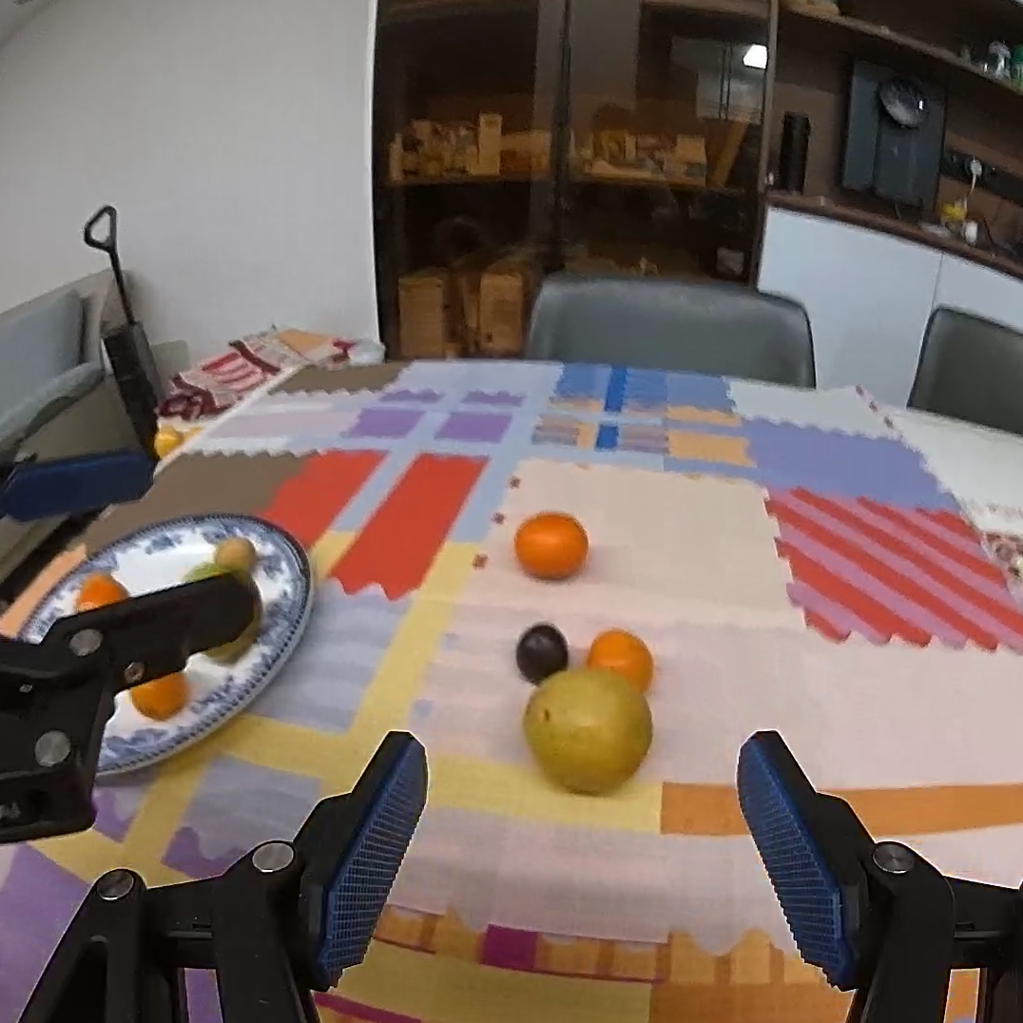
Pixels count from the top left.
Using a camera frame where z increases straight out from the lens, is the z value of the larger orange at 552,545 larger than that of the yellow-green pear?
Yes

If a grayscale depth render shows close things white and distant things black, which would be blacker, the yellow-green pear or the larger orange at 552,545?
The larger orange

